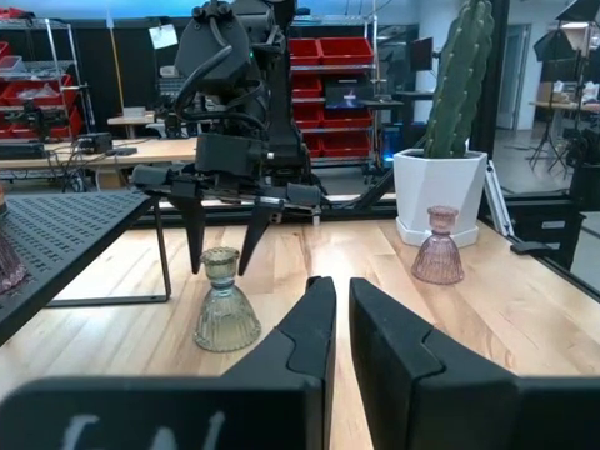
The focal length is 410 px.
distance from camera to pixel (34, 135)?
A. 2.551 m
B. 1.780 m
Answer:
A. 2.551 m
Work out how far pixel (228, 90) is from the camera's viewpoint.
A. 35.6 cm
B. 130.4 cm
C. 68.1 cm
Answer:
A. 35.6 cm
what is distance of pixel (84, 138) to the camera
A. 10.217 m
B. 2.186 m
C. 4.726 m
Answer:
B. 2.186 m
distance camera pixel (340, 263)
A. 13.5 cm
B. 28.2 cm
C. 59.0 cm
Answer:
C. 59.0 cm
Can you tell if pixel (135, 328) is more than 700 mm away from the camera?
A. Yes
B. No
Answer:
B. No
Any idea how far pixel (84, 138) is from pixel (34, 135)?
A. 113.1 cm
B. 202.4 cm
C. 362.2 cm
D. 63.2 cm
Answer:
D. 63.2 cm
